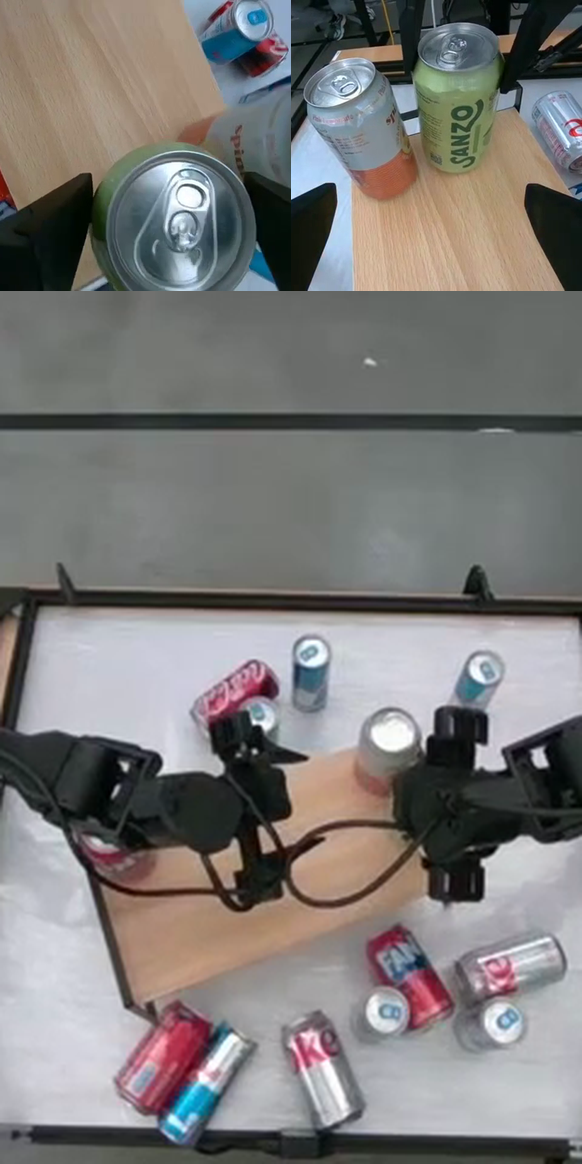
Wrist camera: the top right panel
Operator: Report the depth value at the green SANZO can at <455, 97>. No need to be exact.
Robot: roughly 7 inches
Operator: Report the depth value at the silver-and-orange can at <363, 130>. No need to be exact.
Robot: roughly 7 inches
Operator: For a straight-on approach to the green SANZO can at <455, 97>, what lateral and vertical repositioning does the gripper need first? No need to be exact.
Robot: right: 1 inch and up: 1 inch
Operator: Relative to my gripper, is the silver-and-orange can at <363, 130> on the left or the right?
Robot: left
